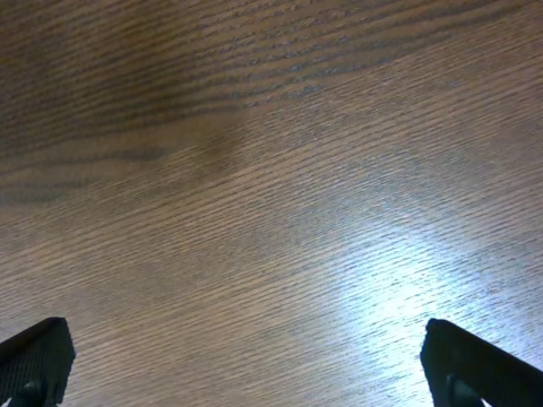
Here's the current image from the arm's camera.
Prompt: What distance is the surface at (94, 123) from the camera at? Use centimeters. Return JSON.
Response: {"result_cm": 15.8}

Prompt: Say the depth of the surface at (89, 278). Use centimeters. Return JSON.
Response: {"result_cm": 17.2}

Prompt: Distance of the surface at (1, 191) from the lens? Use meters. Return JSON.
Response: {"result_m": 0.159}

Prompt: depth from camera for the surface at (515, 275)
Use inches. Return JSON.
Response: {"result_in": 7.7}

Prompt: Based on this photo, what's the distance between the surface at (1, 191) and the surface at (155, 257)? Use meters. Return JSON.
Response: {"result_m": 0.077}

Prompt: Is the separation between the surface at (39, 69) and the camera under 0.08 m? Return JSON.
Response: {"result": false}

